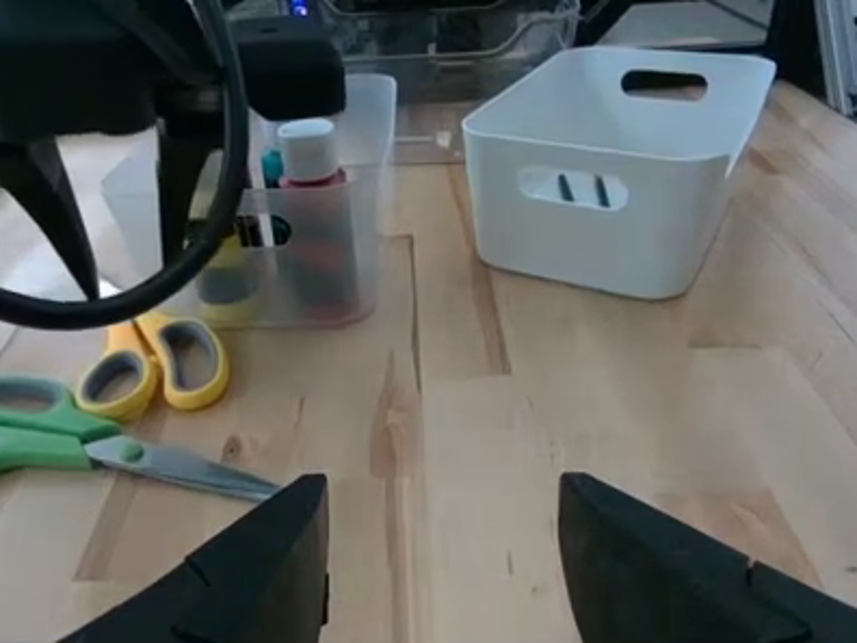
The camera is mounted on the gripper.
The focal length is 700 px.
If a pointer moved straight across the picture from right to left, would it pass the green-handled scissors at x=31, y=431 before the yellow-handled scissors at x=165, y=364?

no

One person says the yellow-handled scissors at x=165, y=364 is left of the green-handled scissors at x=31, y=431 in the camera view; another says right. Which word did the mistaken person use: left or right?

left

